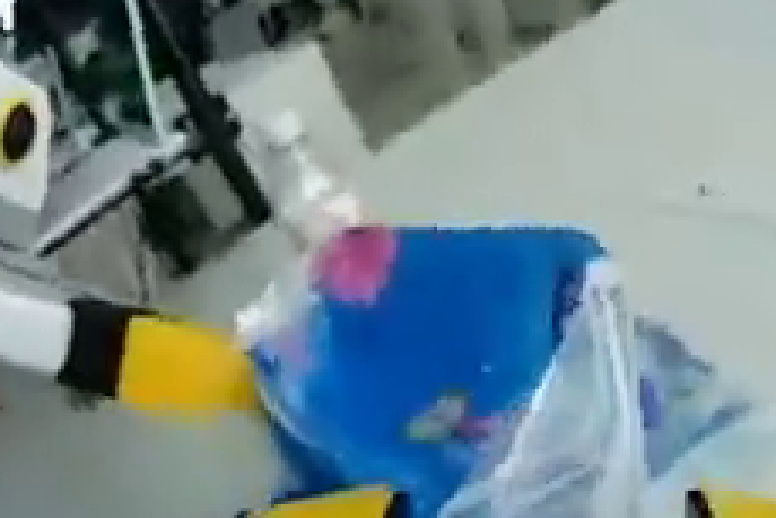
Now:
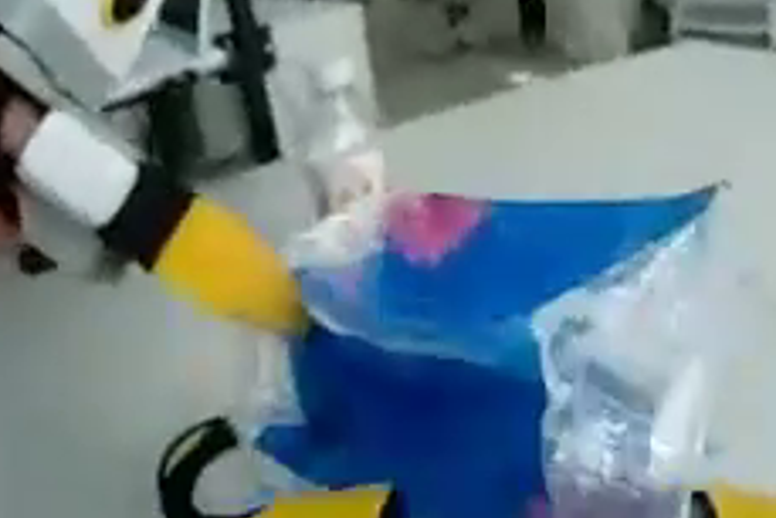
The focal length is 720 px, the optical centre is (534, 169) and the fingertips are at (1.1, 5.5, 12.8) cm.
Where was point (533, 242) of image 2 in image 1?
[464, 275]
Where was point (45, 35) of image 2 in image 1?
out of view
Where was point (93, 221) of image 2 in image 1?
[49, 370]
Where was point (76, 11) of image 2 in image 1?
out of view
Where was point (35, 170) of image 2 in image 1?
out of view
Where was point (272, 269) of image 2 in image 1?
[229, 359]
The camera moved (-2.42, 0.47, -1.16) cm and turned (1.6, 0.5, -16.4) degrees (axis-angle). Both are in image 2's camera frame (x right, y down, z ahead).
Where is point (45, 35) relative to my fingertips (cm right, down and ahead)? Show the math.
In image 1: out of view, so can't triangulate
Depth by eye ≈ 19.4 cm
Right of the camera ≈ -16.1 cm
Down from the camera ≈ -4.4 cm
Offset = (right, down, depth) - fingertips = (-16.1, -4.4, 19.4) - (1.1, 5.5, 12.8) = (-17.2, -9.9, 6.6) cm
Would the fingertips close on that exact spot? no
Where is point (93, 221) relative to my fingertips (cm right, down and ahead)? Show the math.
In image 1: (49, 370)
Lens distortion: too large to triangulate
Depth by eye ≈ 17.0 cm
Right of the camera ≈ -12.1 cm
Down from the camera ≈ 1.4 cm
Offset = (right, down, depth) - fingertips = (-12.1, 1.4, 17.0) - (1.1, 5.5, 12.8) = (-13.2, -4.1, 4.2) cm
Would the fingertips close on that exact spot? no
